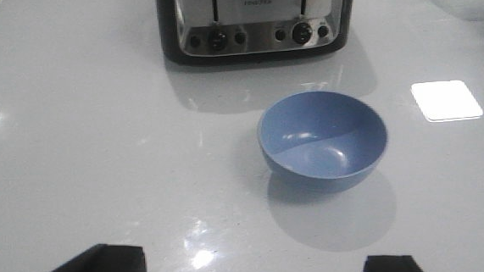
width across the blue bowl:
5.1 inches.
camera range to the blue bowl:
19.2 inches.
